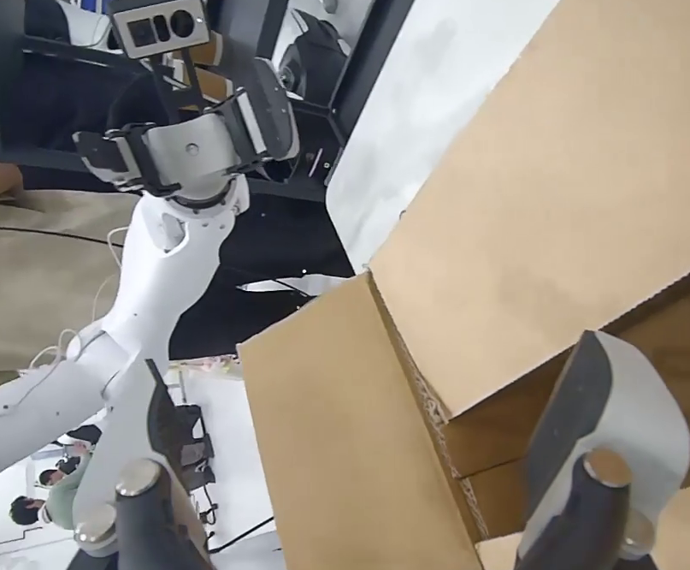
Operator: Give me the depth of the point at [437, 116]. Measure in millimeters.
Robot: 463 mm
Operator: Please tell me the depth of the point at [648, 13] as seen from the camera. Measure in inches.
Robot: 5.3 in
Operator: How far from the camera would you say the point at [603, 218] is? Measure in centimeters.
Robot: 15.3 cm
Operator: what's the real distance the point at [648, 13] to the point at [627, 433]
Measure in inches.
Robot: 5.9 in
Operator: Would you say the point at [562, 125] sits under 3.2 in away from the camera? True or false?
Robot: false
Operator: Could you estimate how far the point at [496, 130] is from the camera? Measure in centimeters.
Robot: 19.7 cm
